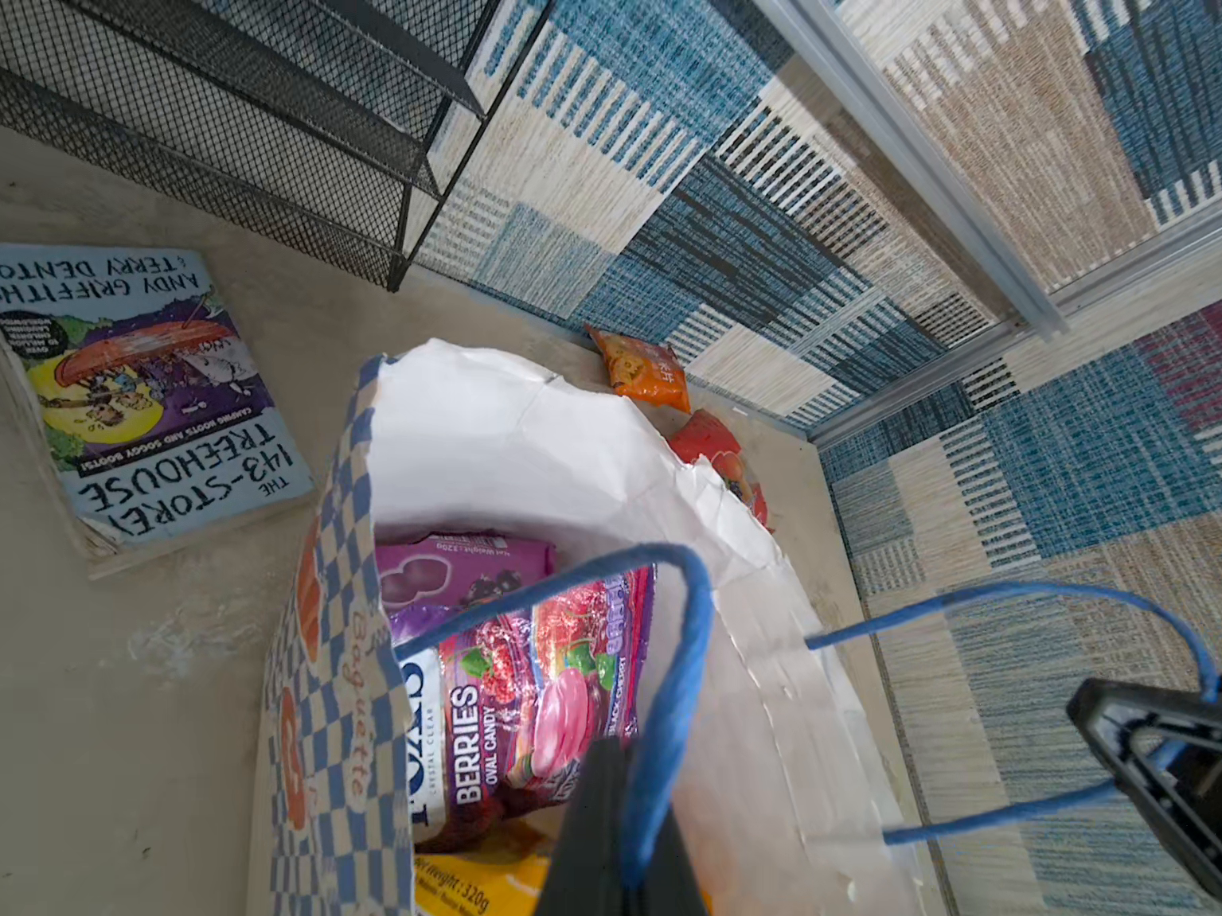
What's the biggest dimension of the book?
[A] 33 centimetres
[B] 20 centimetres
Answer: B
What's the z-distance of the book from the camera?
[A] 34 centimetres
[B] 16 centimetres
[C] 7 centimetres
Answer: A
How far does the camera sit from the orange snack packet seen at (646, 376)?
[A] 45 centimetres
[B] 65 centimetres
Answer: B
